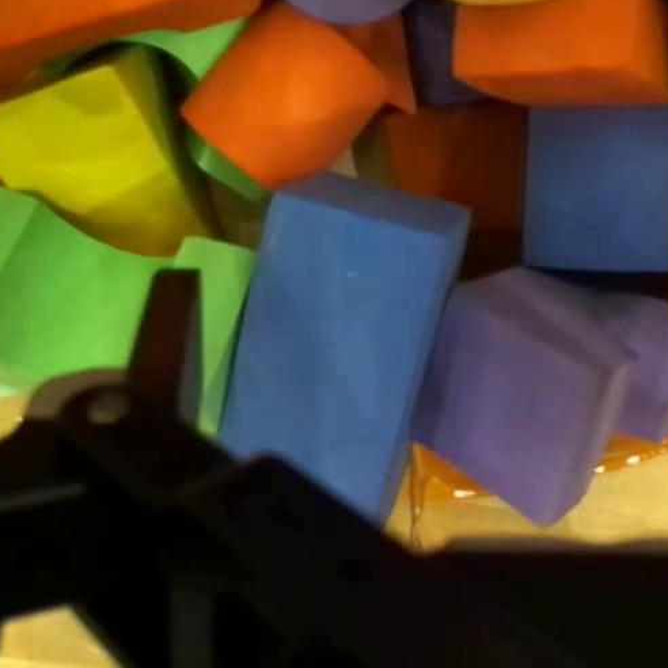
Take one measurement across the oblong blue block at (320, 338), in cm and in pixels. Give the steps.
True size ≈ 3.9 cm
Endpoints: (244, 318), (424, 367)
Apparent size = √((424 − 244)² + (367 − 318)²) = 187 px
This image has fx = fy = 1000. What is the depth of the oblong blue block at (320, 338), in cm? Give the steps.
Distance from the camera = focal length × true size ÷ apparent size = 1000 × 3.9 ÷ 187 = 20.9 cm
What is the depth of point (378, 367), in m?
0.203
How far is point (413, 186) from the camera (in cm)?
26.8
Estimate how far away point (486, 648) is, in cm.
7.1
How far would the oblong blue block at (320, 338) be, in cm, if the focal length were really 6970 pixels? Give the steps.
Distance from the camera = focal length × true size ÷ apparent size = 6970 × 3.9 ÷ 187 = 145.4 cm
